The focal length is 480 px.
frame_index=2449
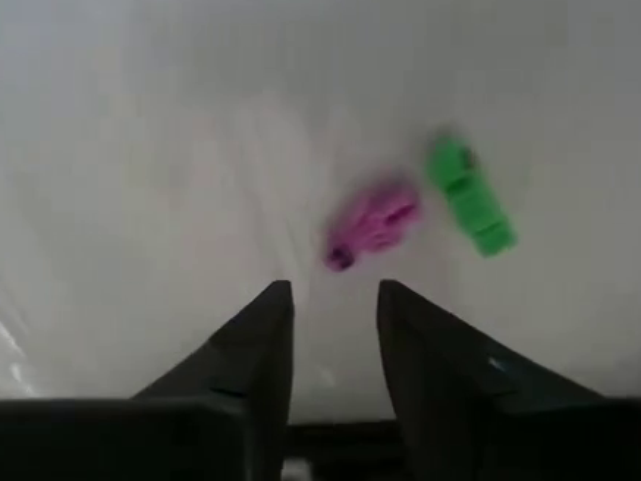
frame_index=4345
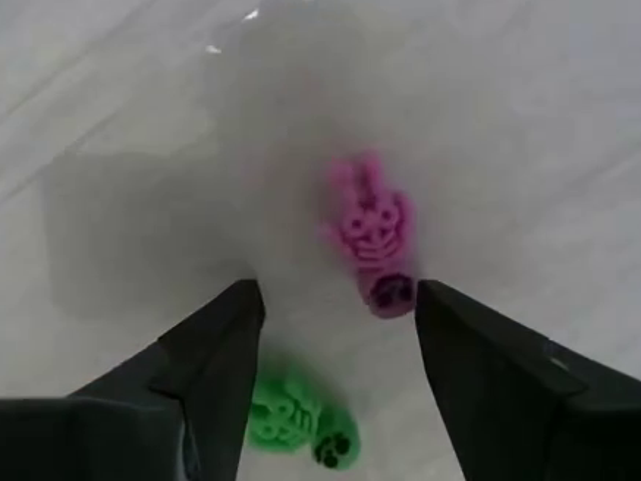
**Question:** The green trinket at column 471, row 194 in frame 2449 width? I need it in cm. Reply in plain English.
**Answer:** roughly 1.1 cm

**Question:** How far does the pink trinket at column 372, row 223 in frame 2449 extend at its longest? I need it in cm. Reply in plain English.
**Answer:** Around 2.8 cm long.

